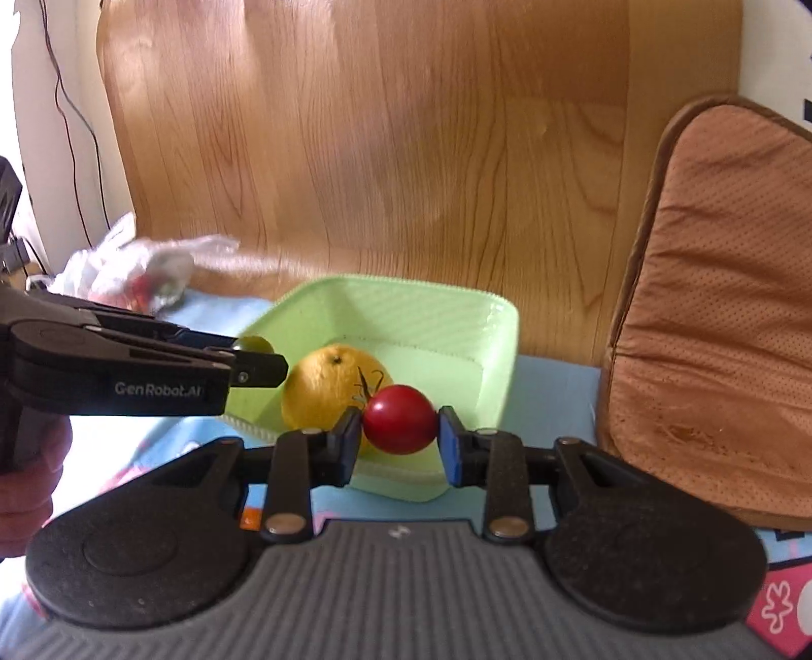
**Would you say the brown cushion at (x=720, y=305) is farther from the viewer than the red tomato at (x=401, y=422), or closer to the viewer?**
farther

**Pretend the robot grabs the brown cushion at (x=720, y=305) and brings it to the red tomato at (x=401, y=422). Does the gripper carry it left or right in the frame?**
left

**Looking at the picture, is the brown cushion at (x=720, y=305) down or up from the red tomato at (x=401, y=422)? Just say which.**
up

